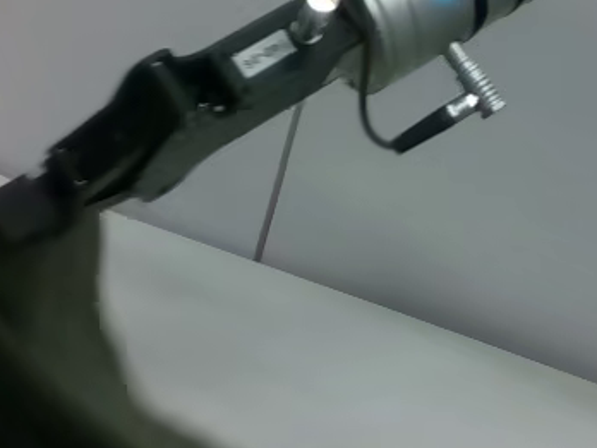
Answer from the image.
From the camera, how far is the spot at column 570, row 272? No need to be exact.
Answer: 75 centimeters.
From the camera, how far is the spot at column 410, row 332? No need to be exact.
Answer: 73 centimeters.
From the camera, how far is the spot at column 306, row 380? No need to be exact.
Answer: 61 centimeters.
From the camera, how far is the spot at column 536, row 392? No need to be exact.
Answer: 69 centimeters.
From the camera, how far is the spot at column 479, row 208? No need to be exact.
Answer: 76 centimeters.
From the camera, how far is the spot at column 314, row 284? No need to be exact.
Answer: 78 centimeters.
